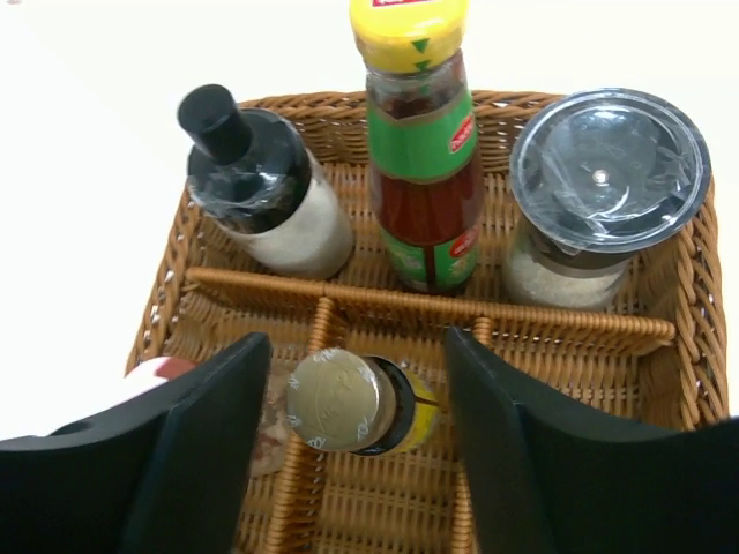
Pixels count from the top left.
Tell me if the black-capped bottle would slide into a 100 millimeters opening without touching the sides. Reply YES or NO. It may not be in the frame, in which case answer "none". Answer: YES.
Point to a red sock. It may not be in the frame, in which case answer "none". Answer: none
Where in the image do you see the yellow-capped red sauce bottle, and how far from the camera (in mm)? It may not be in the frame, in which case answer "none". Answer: (422,151), 155 millimeters
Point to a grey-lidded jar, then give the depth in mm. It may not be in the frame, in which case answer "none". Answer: (606,173), 151 millimeters
